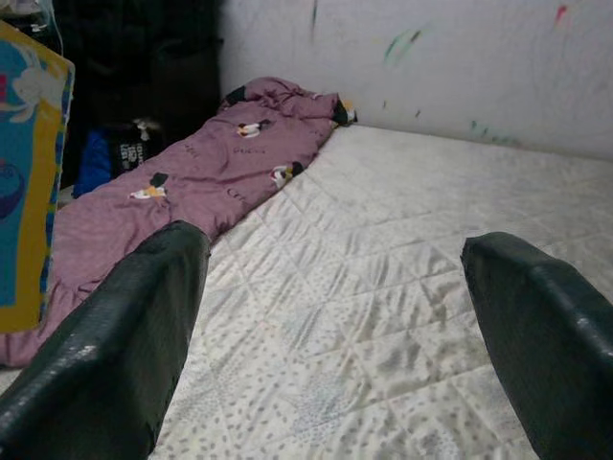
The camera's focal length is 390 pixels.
(1) How far off is the spot at pixel (273,343) from whoever took this picture? Give it in inches.
Solution: Around 21.9 inches.
(2) How far would I have to move to get from the spot at pixel (447,351) to the spot at pixel (273,343) in a straight line? Give it in inches.
Solution: The distance is about 9.7 inches.
(3) How far away does the spot at pixel (488,325) sit from the point where this was shot? Give it in inches.
Solution: Approximately 3.6 inches.
